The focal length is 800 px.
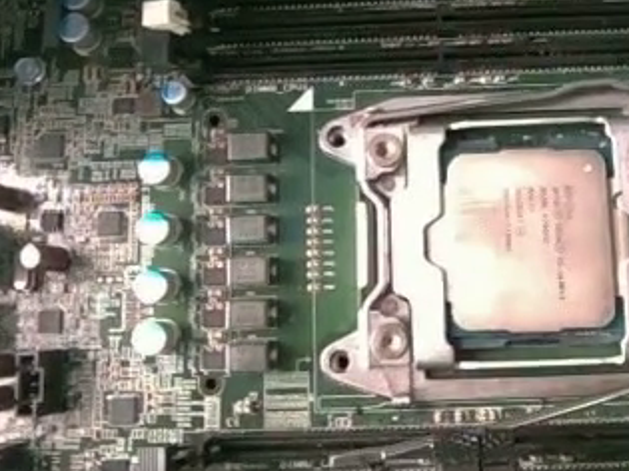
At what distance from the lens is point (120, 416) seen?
205mm

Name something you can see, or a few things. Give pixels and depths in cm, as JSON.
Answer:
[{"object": "cpu", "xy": [532, 244], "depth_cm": 18.5}, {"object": "metal-framed socket", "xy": [378, 256], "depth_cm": 19.4}]

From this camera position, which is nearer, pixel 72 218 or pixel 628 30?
pixel 628 30

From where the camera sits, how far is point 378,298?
19.3 cm

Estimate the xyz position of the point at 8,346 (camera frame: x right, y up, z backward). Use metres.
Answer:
(-0.075, -0.027, -0.212)

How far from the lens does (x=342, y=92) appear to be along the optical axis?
0.20 meters

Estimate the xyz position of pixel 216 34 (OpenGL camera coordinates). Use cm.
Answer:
(-2.5, 5.2, -20.7)

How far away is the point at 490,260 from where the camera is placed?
187mm

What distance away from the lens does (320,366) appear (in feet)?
0.65

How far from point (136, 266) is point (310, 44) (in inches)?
2.83

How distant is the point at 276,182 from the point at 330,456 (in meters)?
0.07

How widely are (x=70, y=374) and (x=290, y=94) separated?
8.8cm

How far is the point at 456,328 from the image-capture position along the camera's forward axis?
0.621ft

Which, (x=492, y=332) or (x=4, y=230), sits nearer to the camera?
(x=492, y=332)

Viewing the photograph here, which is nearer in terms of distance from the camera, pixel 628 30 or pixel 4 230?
pixel 628 30

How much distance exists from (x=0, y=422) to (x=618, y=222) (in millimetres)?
158

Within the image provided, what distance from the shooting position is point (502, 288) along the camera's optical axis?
0.19 metres

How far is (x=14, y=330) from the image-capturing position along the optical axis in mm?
212
